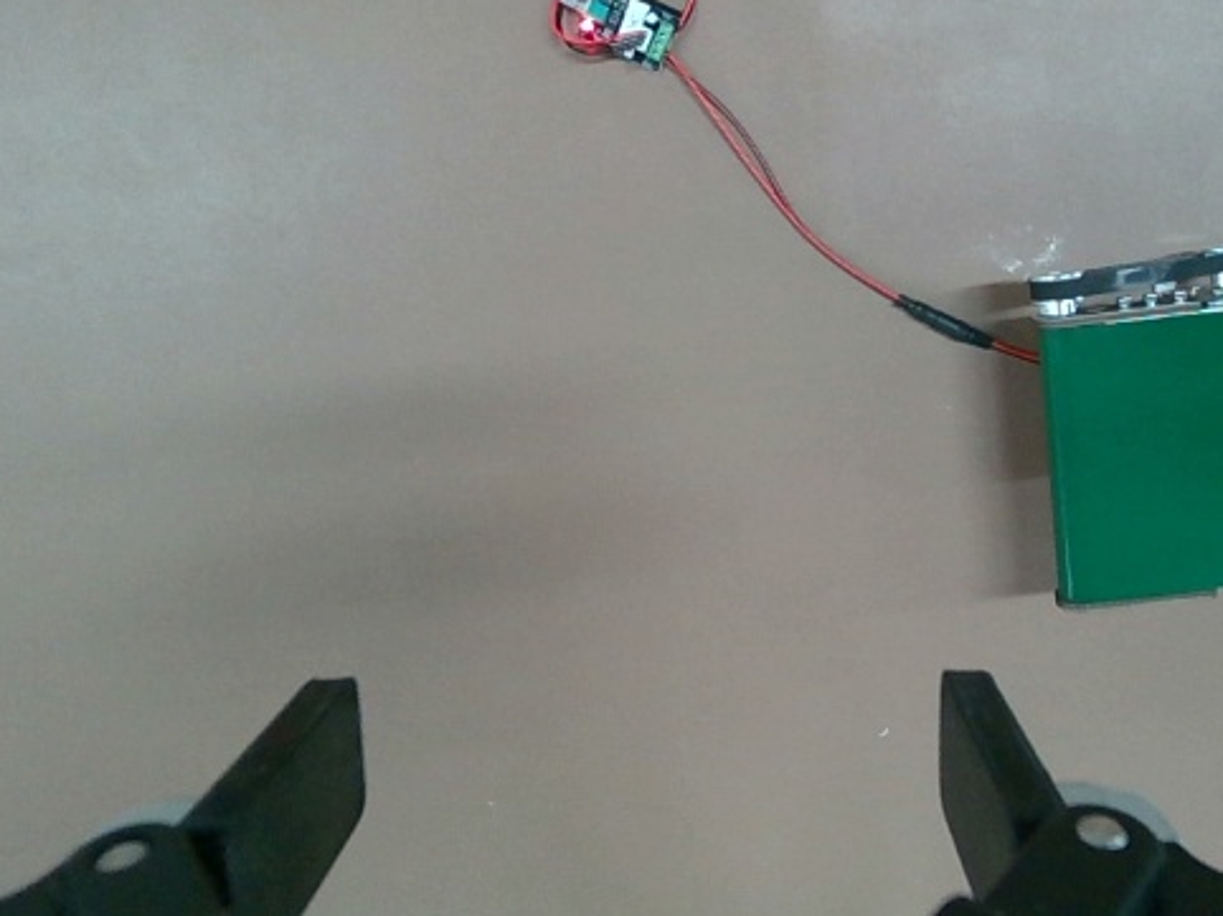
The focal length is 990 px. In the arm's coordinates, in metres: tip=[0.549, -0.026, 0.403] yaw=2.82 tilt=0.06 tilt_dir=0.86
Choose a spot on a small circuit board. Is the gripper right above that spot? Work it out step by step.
Small circuit board: at (622, 16)
Spot straight below the gripper: (718, 328)
Error right in the picture ≈ -0.048 m
Error up in the picture ≈ 0.176 m
Picture right, in the arm's axes = (cos(yaw), sin(yaw)) = (cos(2.82), sin(2.82)) = (-0.949, 0.316)
Picture up, in the arm's axes = (-sin(yaw), cos(yaw)) = (-0.316, -0.949)
Move = error right · picture right + error up · picture up = -0.048 · (-0.949, 0.316) + 0.176 · (-0.316, -0.949) = (-0.010, -0.182) m
New position = tip + move = (0.549, -0.026) + (-0.010, -0.182) = (0.539, -0.208) m
Length of the move = √((-0.010)² + (-0.182)²) = 0.182 m
Lined up (within 0.02 m)? 0.182 ≥ 0.02, so no
